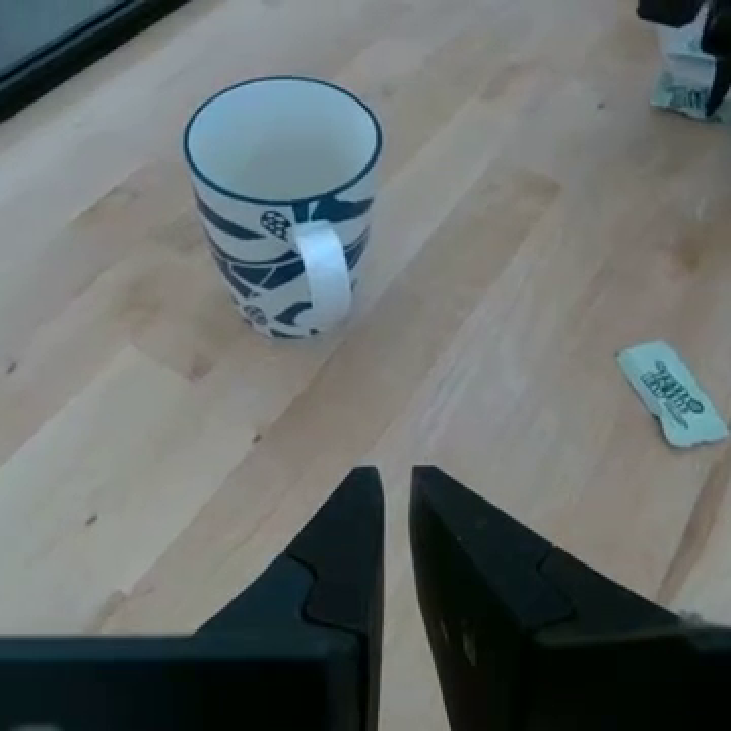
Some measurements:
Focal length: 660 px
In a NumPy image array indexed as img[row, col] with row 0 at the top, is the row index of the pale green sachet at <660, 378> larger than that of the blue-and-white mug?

yes

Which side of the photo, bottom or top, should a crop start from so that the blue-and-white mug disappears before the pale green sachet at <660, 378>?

top

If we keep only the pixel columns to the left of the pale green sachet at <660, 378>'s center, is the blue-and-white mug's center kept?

yes

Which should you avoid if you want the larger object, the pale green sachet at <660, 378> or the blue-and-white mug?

the pale green sachet

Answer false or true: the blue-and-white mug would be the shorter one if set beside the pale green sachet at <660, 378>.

false

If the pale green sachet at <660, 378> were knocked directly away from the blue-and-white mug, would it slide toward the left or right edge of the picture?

right

